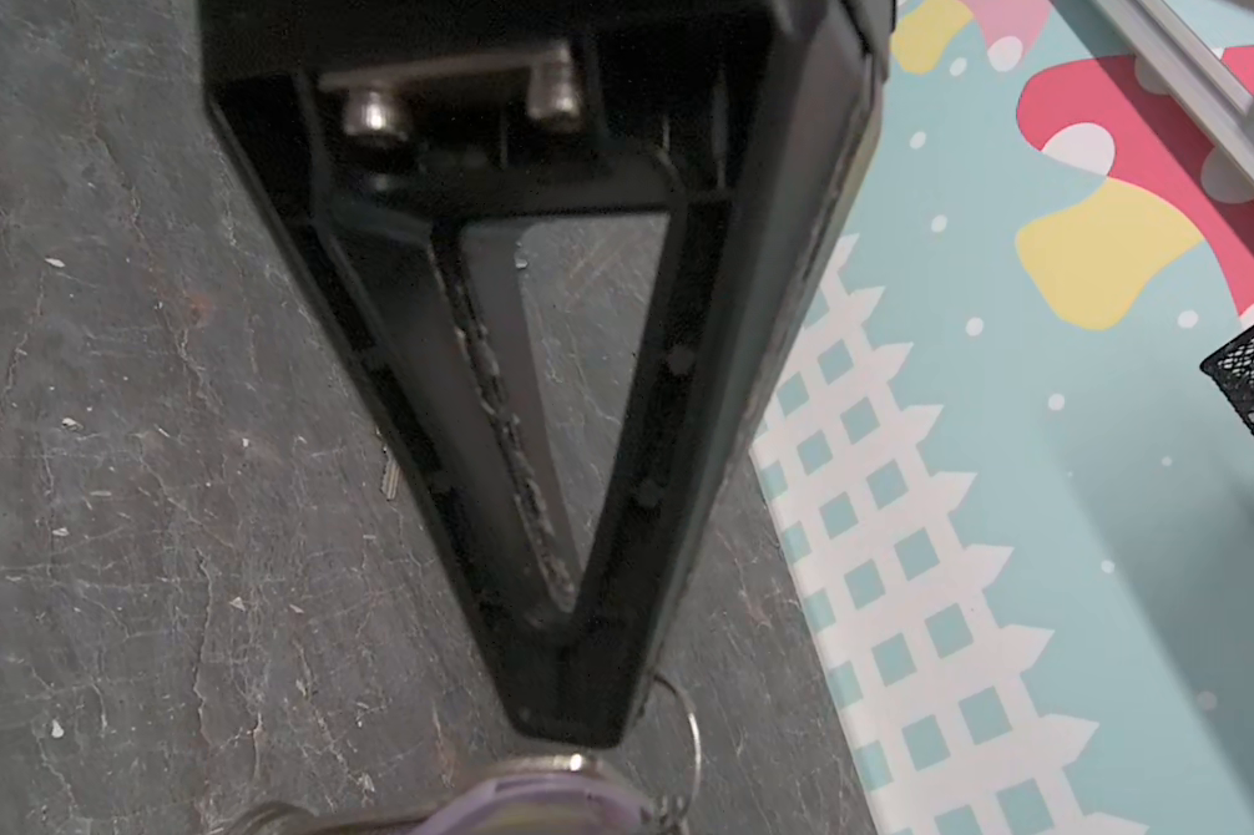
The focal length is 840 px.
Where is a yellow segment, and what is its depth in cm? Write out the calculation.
Pixel: (1100, 248)
Opposite edges: (1067, 209), (1143, 288)
Size in pixels = √((1143 − 1067)² + (288 − 209)²) = 110 px
True size ≈ 8.0 cm
Distance from the camera = focal length × true size / size in pixels = 840 × 8.0 / 110 = 61.1 cm
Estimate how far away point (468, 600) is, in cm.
10.1
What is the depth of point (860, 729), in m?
0.654
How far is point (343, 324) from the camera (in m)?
0.094
